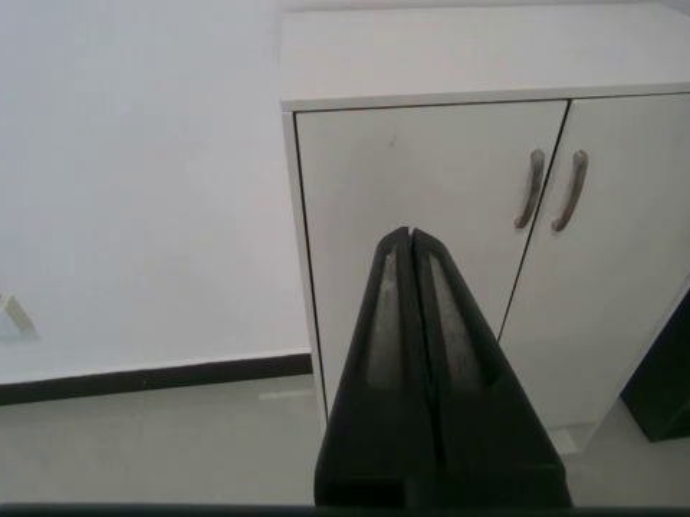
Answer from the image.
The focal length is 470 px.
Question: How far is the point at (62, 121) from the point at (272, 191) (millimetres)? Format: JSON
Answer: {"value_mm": 281}

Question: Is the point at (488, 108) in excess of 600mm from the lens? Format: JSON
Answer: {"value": false}

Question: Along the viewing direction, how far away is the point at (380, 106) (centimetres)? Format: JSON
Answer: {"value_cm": 37}

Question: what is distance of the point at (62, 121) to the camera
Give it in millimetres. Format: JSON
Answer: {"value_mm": 630}

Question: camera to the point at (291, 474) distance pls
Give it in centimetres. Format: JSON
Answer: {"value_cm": 87}

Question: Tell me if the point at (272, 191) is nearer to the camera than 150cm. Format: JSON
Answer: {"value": true}

